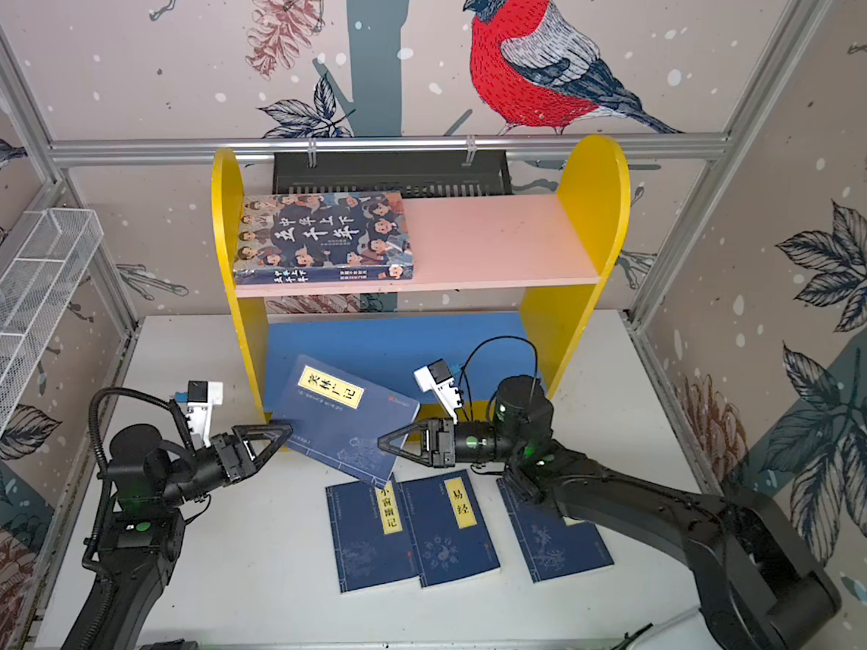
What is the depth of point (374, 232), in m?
0.739
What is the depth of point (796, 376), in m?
0.804
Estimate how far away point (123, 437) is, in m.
0.618
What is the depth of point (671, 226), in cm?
108.4
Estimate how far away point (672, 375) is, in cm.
114.6
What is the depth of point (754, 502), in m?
0.478
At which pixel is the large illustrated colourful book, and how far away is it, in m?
(299, 237), 0.730 m
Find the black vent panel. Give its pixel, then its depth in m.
(466, 176), 0.953 m
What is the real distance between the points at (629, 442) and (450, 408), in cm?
50.3
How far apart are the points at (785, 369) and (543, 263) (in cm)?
43.7
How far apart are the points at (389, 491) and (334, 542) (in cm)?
12.9
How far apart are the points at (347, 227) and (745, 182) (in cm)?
76.2
